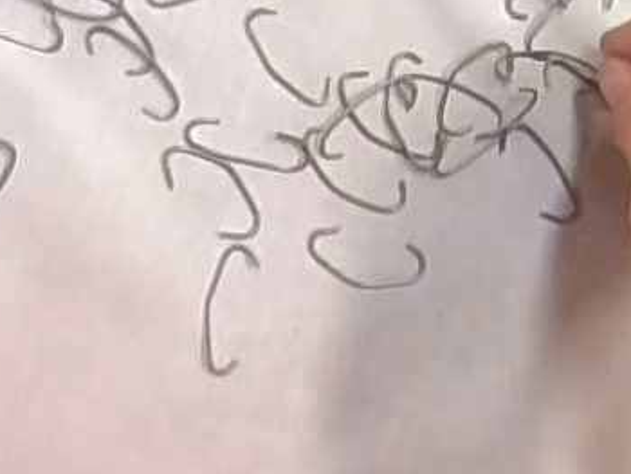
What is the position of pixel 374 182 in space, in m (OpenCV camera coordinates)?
(0.019, -0.017, 0.322)

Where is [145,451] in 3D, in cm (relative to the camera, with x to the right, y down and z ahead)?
(-5.2, 6.5, 31.2)

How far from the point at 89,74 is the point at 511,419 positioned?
173 millimetres

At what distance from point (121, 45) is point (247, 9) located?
0.134ft

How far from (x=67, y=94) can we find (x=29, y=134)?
0.66 inches

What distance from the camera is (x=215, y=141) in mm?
313

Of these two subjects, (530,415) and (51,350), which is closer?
(51,350)

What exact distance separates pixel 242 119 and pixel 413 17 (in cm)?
6.4

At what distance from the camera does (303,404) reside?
0.322 m

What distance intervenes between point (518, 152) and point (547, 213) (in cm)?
2.2

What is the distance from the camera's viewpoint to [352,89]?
31.9cm

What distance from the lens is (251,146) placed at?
1.033 ft

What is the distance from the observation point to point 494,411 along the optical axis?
1.089ft

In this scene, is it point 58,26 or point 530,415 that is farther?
point 530,415

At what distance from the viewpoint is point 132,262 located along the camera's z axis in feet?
1.013

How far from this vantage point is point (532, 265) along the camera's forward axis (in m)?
0.333

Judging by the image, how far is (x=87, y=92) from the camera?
0.997 feet

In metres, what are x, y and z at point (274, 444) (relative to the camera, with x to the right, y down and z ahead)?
(-0.013, 0.064, 0.321)

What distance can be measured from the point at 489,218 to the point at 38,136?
0.475 ft

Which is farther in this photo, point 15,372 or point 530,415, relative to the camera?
point 530,415

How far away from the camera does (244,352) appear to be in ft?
1.038
